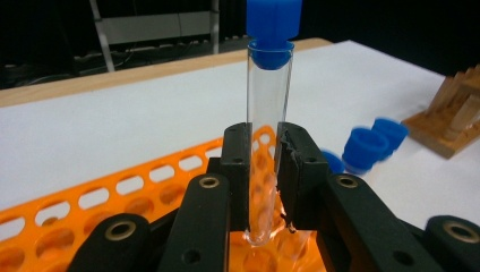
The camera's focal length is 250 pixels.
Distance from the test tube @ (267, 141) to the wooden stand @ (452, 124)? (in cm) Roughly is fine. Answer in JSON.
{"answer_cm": 32}
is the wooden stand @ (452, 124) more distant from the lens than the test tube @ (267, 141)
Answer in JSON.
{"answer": true}
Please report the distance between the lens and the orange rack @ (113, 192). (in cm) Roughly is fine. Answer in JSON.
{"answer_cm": 16}
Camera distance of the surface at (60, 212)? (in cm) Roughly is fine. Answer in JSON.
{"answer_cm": 20}
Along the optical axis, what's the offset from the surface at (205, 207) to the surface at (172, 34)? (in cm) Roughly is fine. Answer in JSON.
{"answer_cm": 163}
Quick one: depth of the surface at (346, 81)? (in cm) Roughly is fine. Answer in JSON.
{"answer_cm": 44}
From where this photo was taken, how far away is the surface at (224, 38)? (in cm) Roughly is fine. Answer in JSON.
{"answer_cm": 239}
